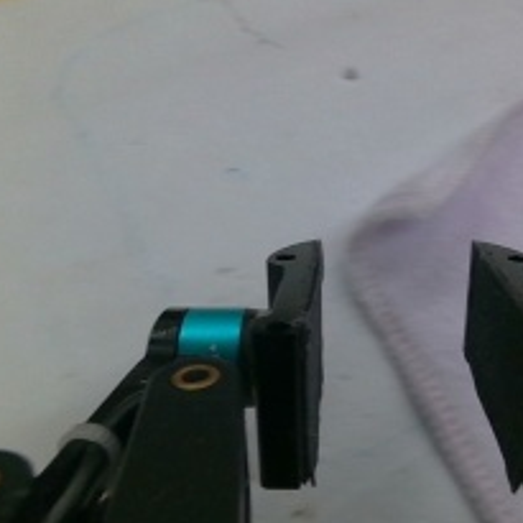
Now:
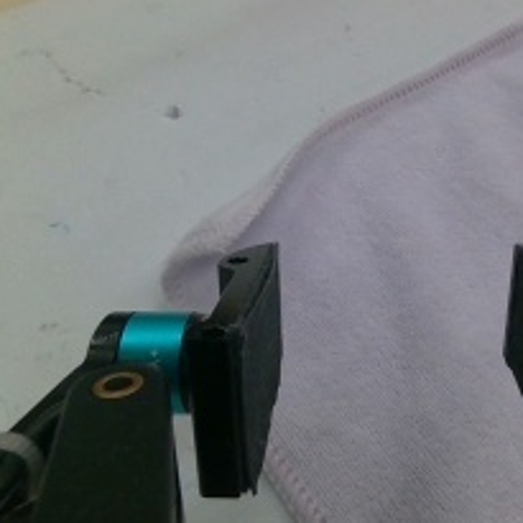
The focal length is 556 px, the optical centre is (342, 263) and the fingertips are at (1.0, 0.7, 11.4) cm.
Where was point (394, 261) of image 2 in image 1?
out of view
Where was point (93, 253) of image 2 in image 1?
[271, 204]
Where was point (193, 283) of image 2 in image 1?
[377, 247]
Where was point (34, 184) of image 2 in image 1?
[212, 128]
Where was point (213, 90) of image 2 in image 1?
[389, 56]
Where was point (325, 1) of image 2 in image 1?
out of view
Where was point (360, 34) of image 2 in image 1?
out of view
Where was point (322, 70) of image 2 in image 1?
[503, 49]
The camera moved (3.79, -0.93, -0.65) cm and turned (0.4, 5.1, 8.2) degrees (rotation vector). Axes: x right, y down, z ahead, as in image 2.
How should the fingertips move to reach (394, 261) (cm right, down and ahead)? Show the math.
In image 1: out of view, so can't triangulate
Estimated depth ≈ 17.3 cm
Right of the camera = (x − centre x) × depth / focal length = (394 − 342) × 17.3 / 556 = 1.6 cm
Down from the camera = (y − centre y) × depth / focal length = (261 − 263) × 17.3 / 556 = -0.1 cm
Offset = (right, down, depth) − fingertips = (1.6, -0.1, 17.3) − (1.0, 0.7, 11.4) = (0.6, -0.8, 5.9) cm
Between the fingers? no
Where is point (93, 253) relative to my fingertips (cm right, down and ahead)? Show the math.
In image 1: (271, 204)
Lens distortion: small
Without the rotation = (271, 204) rotated by (-0.4, -5.1, -8.2) degrees = (213, 221)
Parallax in x = 213 − 93 = 120 px
Pixels from centre = 213 − 342 = -129 px
Depth = (focal length × move right − pixels from centre × move ahead) / parallax = (556 × 3.79 − (-129) × (-0.65)) / 120 = (2107.24 − 83.85) / 120 = 2023.39 / 120 = 16.9 cm
Right of the camera = (x − centre x) × depth / focal length = (93 − 342) × 16.9 / 556 = -7.6 cm
Down from the camera = (y − centre y) × depth / focal length = (253 − 263) × 16.9 / 556 = -0.3 cm
Offset = (right, down, depth) − fingertips = (-7.6, -0.3, 16.9) − (1.0, 0.7, 11.4) = (-8.6, -1.0, 5.5) cm
Between the fingers? no
